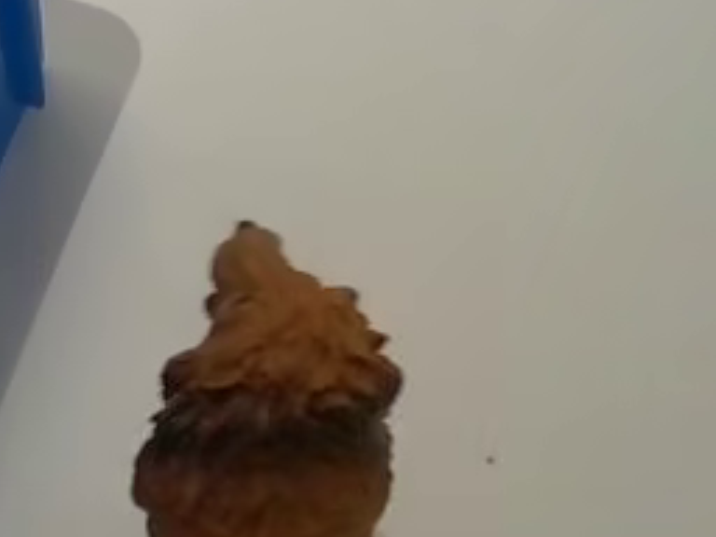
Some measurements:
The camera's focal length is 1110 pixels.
camera to the point at (345, 188) distance pls
No need to be exact. Answer in a sentence.
The z-distance from the camera to the point at (345, 188) is 233 millimeters.
camera to the point at (401, 135) distance pls
No need to be exact. Answer in a sentence.
The z-distance from the camera to the point at (401, 135) is 243 millimeters.
camera to the point at (255, 264) distance pls
No need to be exact. Answer in a sentence.
The z-distance from the camera to the point at (255, 264) is 150 millimeters.
